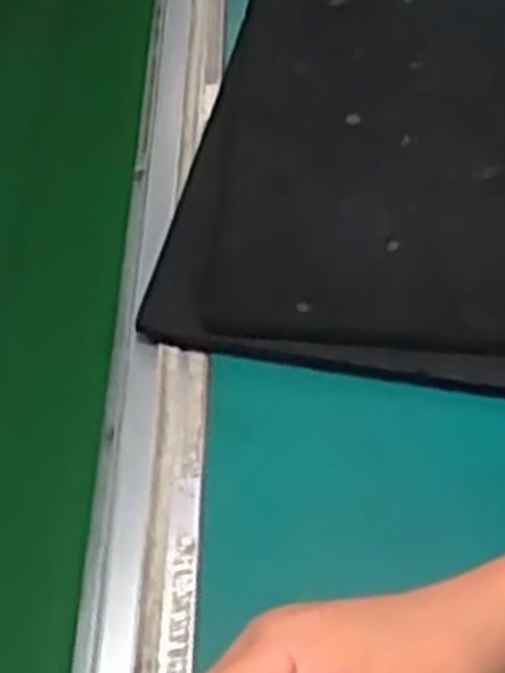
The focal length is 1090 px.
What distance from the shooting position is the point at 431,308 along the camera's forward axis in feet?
1.771

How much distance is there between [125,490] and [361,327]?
0.137 m

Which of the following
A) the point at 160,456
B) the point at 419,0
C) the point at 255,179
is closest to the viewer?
the point at 160,456

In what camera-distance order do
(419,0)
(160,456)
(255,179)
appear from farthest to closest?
(419,0)
(255,179)
(160,456)

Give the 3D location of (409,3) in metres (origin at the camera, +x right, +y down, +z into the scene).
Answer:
(0.105, -0.222, 0.715)

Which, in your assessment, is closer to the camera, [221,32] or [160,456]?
[160,456]

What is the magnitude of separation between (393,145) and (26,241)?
0.229 meters

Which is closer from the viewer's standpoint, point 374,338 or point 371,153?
point 374,338

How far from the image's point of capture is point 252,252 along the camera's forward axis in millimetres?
554

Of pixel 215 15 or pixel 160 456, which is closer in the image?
pixel 160 456

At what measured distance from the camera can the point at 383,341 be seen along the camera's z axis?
528 mm

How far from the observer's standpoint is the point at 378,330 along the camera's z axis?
20.89 inches

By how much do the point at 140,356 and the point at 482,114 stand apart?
26.2 cm

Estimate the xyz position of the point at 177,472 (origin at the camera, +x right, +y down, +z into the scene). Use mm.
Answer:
(-34, 62, 500)

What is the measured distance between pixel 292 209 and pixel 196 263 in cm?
6.4

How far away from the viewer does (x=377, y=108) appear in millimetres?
640

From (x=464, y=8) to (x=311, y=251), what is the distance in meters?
0.256

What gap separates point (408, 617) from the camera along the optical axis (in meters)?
0.374

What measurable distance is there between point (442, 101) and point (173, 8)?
210 mm

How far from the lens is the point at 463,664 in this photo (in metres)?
0.365

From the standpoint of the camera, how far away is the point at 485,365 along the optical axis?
52.2cm

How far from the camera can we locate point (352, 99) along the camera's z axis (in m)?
0.644

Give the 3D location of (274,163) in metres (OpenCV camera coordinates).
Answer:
(0.012, -0.096, 0.602)
